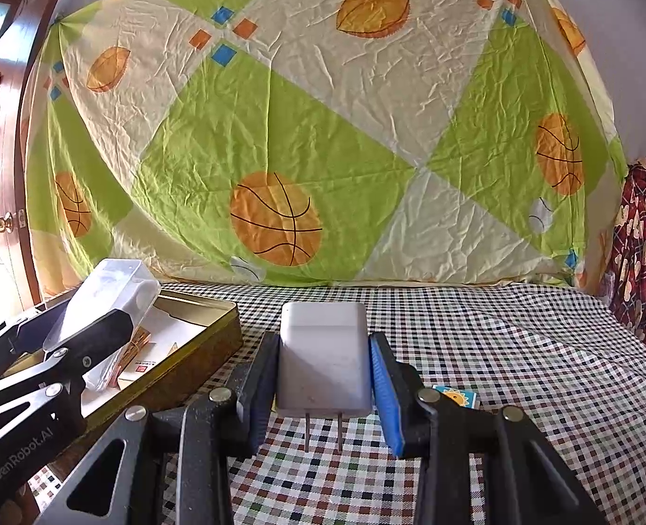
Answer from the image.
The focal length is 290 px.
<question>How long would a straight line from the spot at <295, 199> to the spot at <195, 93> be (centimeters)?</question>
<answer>approx 27.3 cm</answer>
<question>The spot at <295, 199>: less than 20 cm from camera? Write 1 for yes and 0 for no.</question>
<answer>0</answer>
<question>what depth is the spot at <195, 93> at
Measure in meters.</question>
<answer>Its depth is about 0.412 m.</answer>
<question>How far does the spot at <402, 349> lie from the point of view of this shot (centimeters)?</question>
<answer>That's 31.4 cm.</answer>
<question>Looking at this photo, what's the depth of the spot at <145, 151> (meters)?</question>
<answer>I'd estimate 0.443 m.</answer>
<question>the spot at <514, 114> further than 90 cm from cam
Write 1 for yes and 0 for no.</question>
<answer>0</answer>
